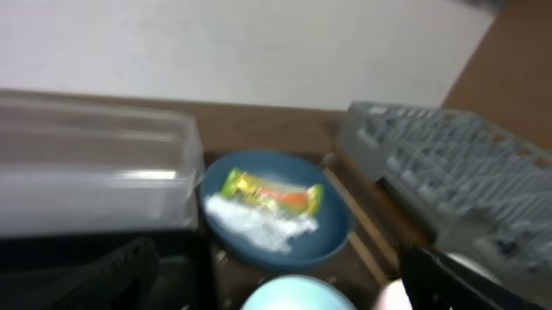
Given the gripper's current pointing direction, how far ahead of the fingertips is the black tray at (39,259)? No need to be exact. Write numbers in words. -> eleven centimetres
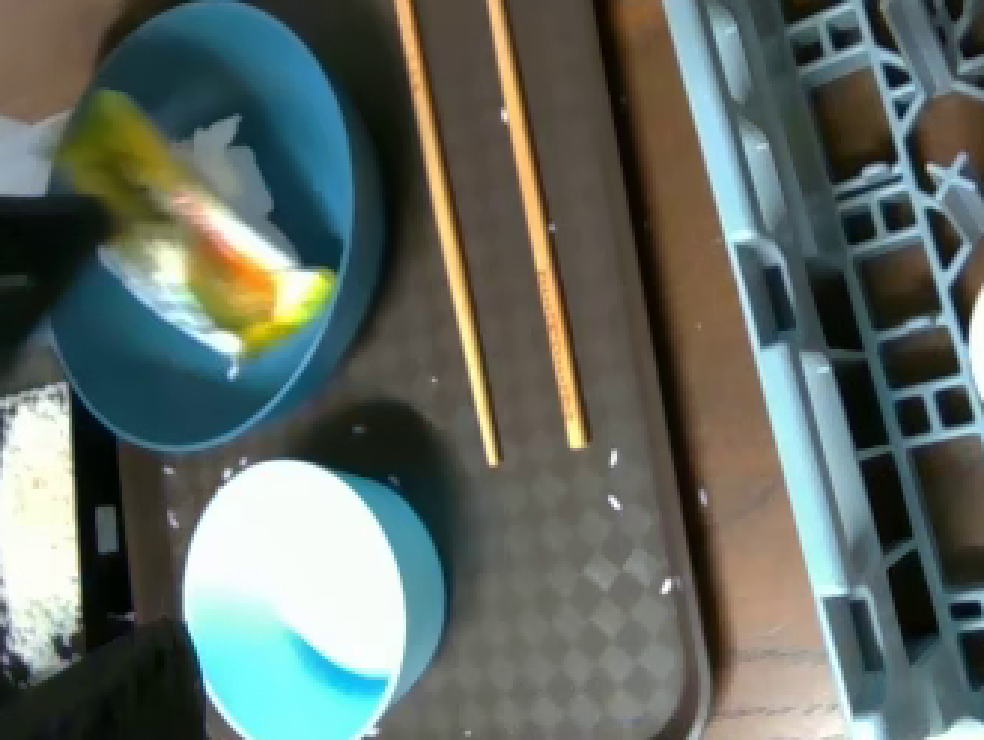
Given the gripper's current pointing direction, how far ahead of the fingertips is the black tray at (556,702)? No need to be exact. Write numbers in words. -> twenty-two centimetres
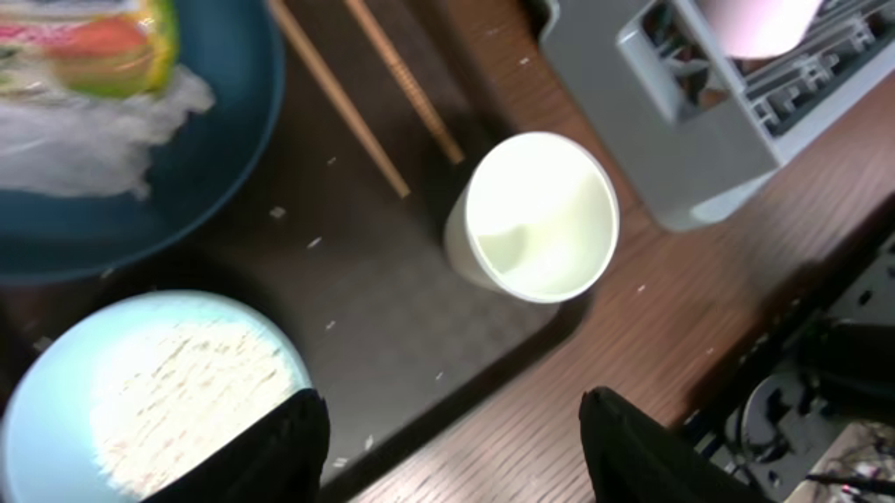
Given the gripper's current pointing direction, how far ahead of the fingertips is the pale pinkish cup? No need to be exact. Write numbers in words. -> twenty-one centimetres
